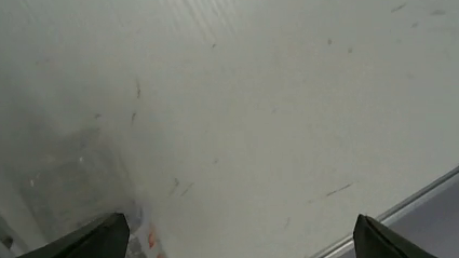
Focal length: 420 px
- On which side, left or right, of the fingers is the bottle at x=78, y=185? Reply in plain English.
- The side of the gripper that the bottle at x=78, y=185 is on is the left.
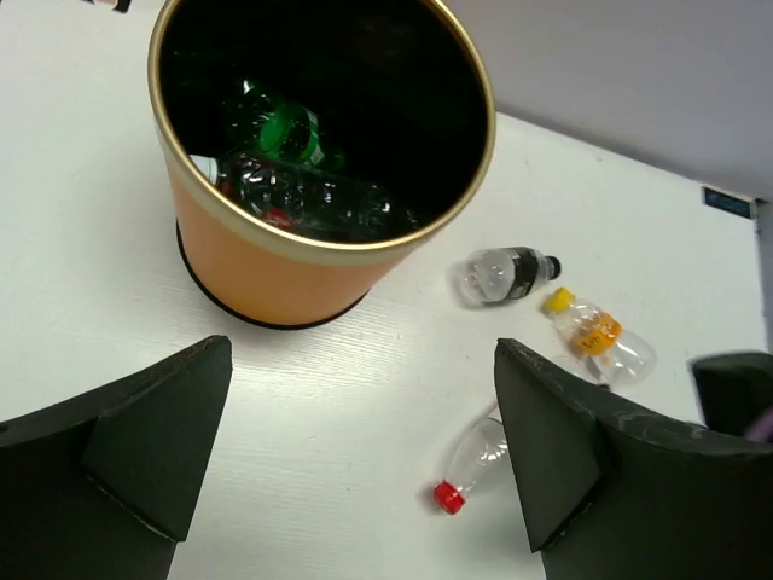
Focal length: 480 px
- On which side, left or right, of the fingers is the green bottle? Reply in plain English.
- The side of the gripper that the green bottle is on is the left.
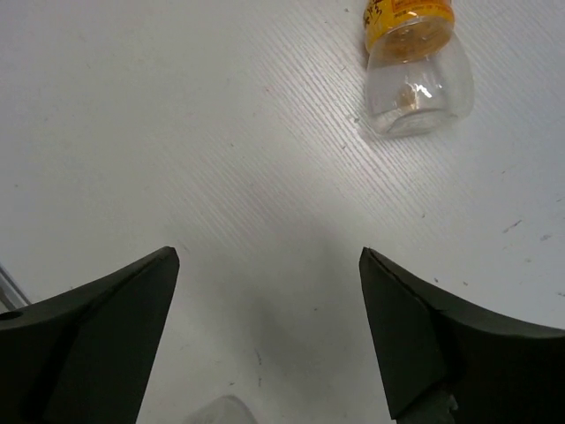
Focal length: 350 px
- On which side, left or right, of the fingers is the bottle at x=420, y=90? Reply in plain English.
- The side of the gripper that the bottle at x=420, y=90 is on is the right.
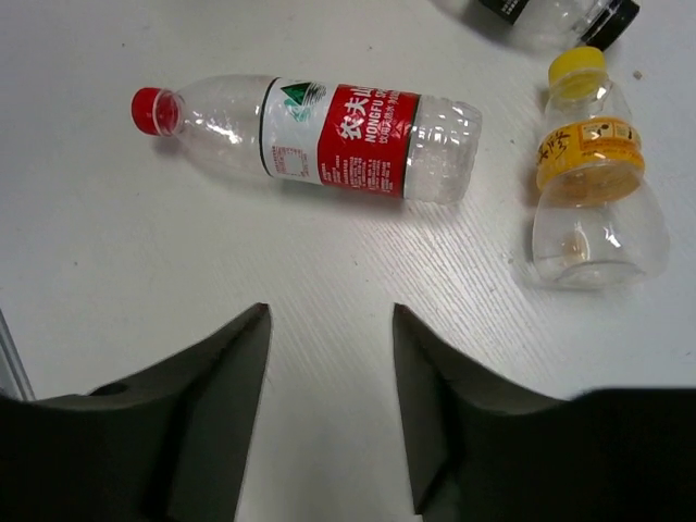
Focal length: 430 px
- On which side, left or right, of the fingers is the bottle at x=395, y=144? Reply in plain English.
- The side of the gripper that the bottle at x=395, y=144 is on is the right.
